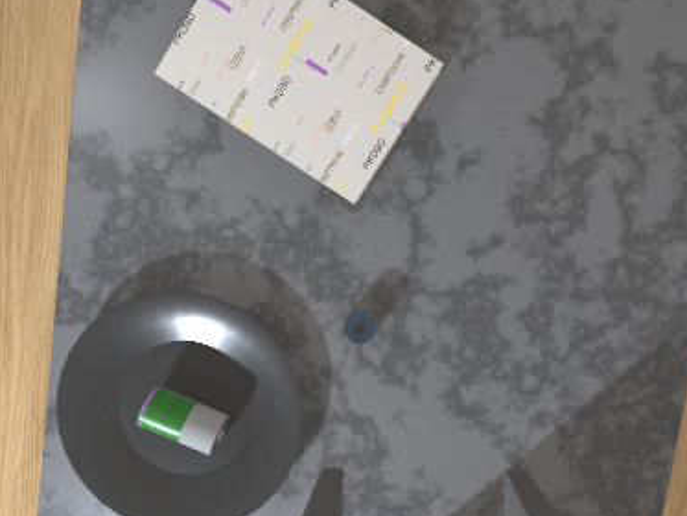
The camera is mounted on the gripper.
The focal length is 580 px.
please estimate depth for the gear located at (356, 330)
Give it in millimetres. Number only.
456
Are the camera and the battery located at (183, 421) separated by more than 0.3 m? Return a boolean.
True
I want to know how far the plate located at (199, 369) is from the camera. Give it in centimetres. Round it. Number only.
48
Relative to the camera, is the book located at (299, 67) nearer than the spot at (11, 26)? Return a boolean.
True
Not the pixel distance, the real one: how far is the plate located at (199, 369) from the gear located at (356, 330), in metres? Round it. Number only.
0.13
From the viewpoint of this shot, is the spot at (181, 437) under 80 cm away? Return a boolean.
True
